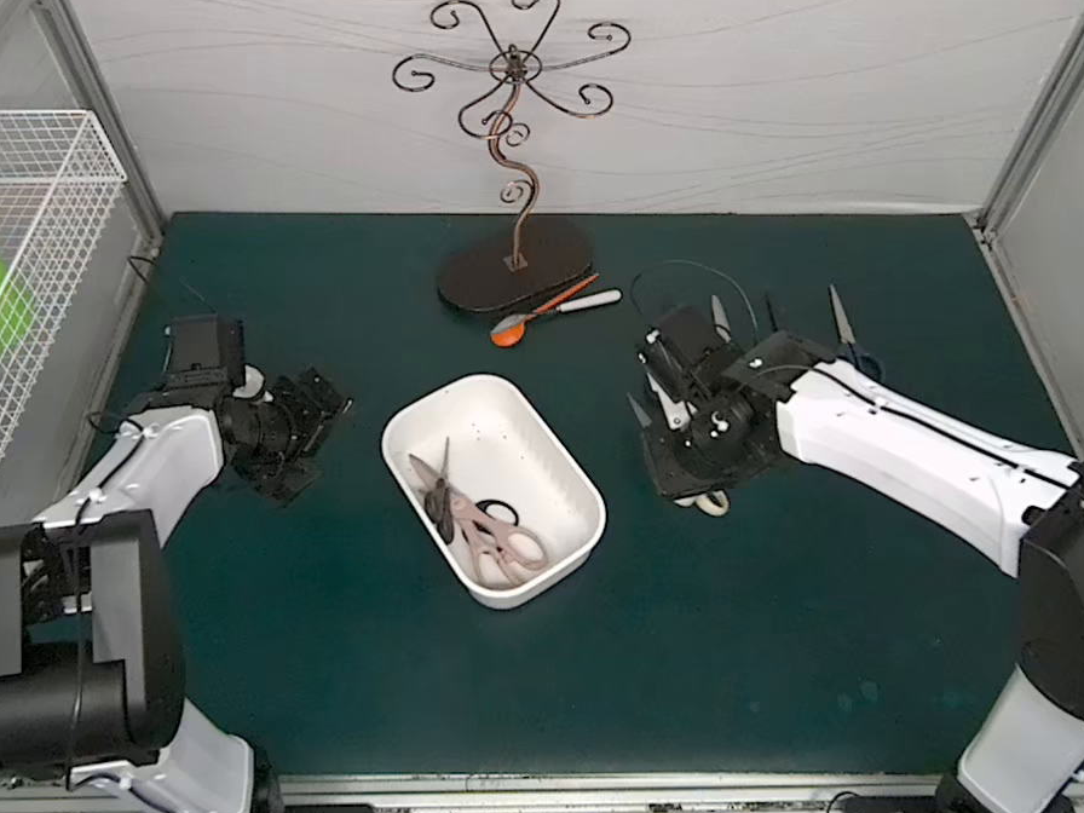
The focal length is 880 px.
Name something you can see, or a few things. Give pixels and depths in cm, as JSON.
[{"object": "blue handled scissors", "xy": [846, 332], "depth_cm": 111.5}, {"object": "orange spoon", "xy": [507, 332], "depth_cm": 110.8}, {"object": "bronze jewelry tree stand", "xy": [528, 266], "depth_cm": 116.5}]
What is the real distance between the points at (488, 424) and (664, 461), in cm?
29.0
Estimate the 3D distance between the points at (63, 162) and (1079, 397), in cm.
114.8
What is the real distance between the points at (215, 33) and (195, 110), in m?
0.120
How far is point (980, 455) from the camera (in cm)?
52.3
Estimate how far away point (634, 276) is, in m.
1.172
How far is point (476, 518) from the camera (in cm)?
93.9
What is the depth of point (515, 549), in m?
0.922
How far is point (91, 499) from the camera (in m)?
0.518
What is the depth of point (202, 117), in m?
1.126
